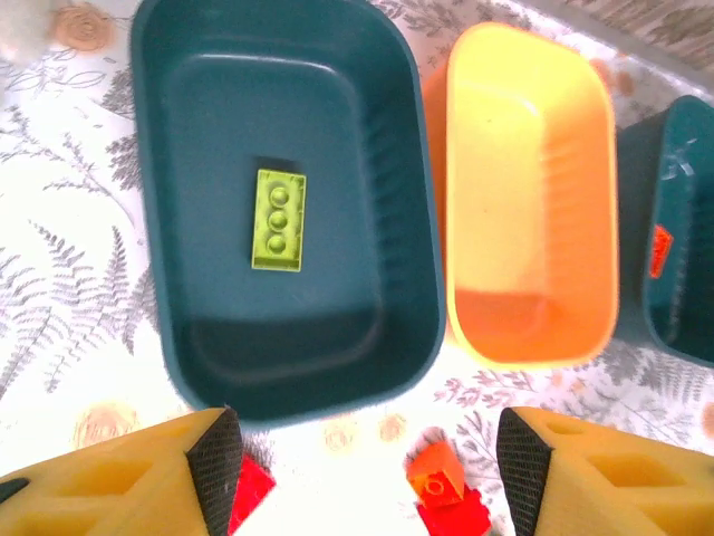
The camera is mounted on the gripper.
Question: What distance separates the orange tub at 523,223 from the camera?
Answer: 388 millimeters

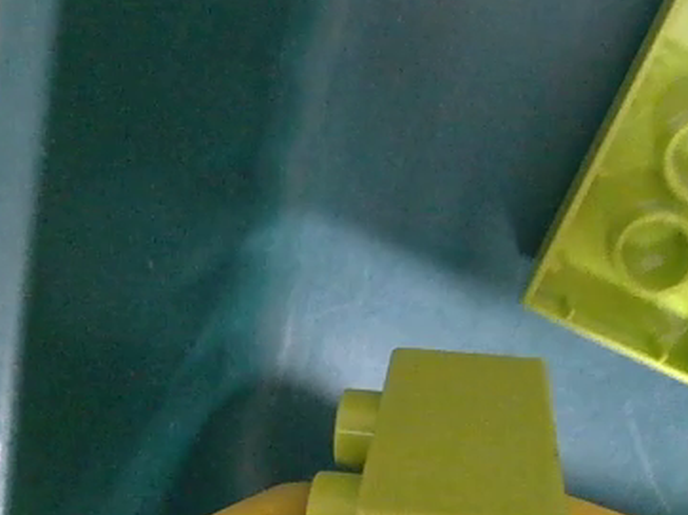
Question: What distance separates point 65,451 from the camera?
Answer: 86 millimeters

